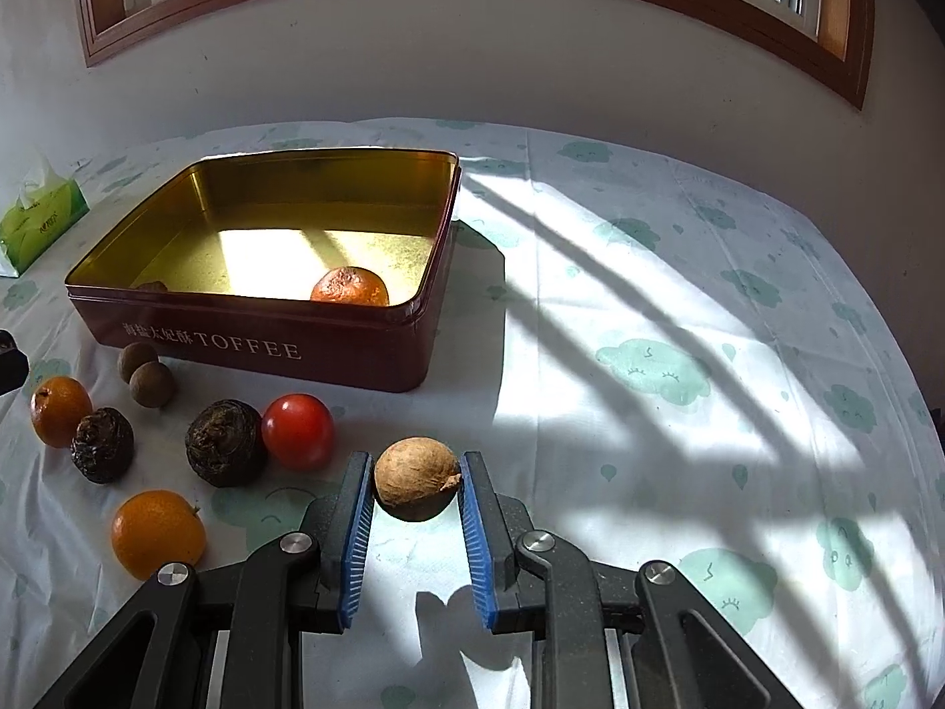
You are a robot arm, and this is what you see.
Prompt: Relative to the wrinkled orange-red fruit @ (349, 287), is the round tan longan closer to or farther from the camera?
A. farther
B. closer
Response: B.

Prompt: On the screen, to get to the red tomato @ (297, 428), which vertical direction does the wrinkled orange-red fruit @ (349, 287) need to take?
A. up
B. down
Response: B.

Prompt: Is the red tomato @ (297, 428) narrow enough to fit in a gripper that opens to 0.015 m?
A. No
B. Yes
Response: A.

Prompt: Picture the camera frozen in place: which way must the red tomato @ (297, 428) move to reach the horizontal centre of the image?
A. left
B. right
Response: B.

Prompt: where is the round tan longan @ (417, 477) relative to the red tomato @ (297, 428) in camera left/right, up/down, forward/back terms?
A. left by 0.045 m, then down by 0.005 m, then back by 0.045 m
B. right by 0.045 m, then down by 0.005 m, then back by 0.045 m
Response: B.

